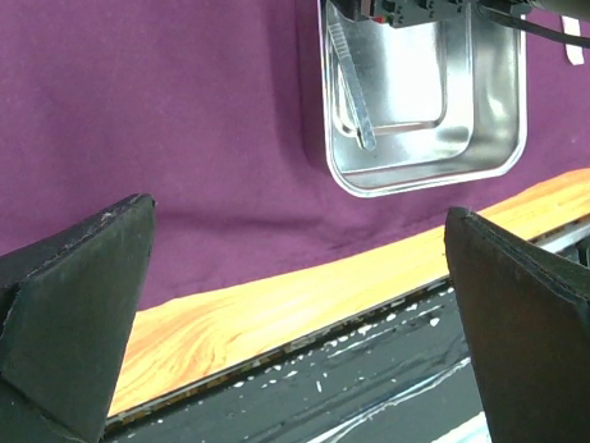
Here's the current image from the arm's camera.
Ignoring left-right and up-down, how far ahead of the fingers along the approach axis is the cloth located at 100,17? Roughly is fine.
That'd be 14 cm.

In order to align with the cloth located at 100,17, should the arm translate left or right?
That's left.

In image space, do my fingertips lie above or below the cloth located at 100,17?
In the photo, the fingertips are below the cloth located at 100,17.

